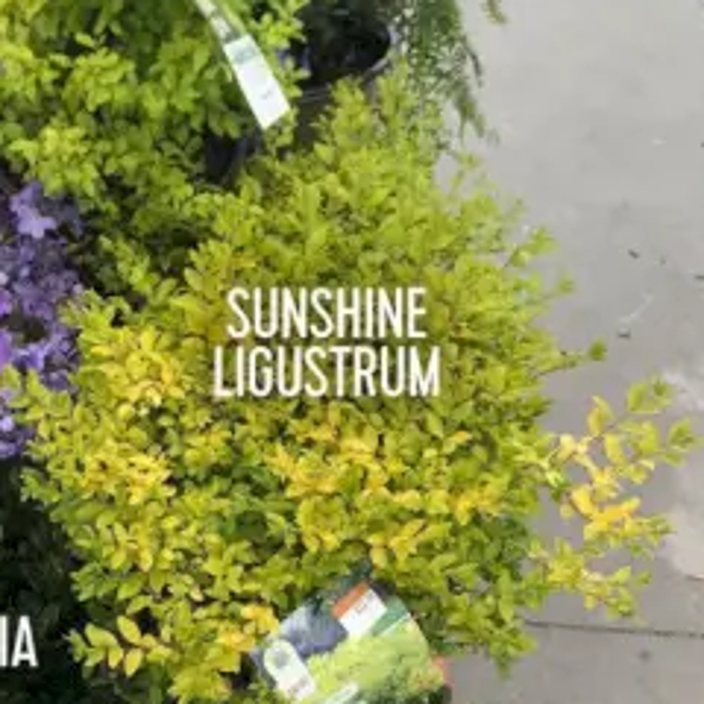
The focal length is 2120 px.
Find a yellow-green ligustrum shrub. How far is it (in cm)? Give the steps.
Pixel: (338, 467)
Opposite edges: (68, 538), (596, 350)
Apparent span = sqrt((596 - 68)^2 + (538 - 350)^2) = 560 px
True span ≈ 42.7 cm
Distance = focal length * true span / apparent span = 2120 * 42.7 / 560 = 161.7 cm
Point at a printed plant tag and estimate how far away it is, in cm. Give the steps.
Pixel: (350, 658)
Opposite edges: (265, 676), (426, 643)
Apparent span = sqrt((426 - 265)^2 + (676 - 643)^2) = 164 px
True span ≈ 12.4 cm
Distance = focal length * true span / apparent span = 2120 * 12.4 / 164 = 160.3 cm
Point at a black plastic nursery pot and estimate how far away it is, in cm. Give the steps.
Pixel: (315, 98)
Opposite edges: (209, 177), (394, 36)
Apparent span = sqrt((394 - 209)^2 + (177 - 36)^2) = 233 px
True span ≈ 21.9 cm
Distance = focal length * true span / apparent span = 2120 * 21.9 / 233 = 199.3 cm
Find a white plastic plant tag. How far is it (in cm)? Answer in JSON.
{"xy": [233, 48], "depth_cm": 164.3}
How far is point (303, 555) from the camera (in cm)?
159.7
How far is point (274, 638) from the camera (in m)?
1.59
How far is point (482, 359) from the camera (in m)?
1.62
